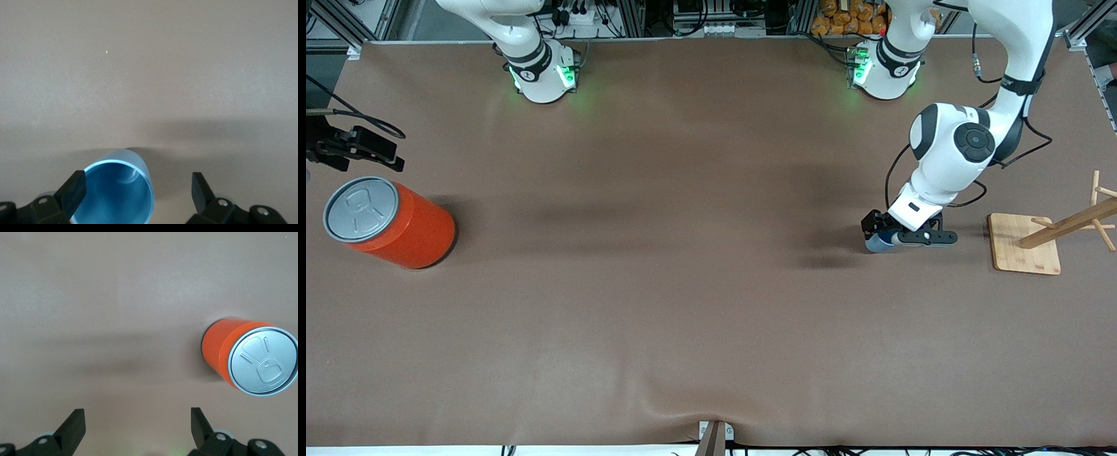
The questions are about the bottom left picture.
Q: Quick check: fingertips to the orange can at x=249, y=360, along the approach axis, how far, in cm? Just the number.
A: 23.9
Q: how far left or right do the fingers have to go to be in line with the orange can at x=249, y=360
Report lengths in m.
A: right by 0.238
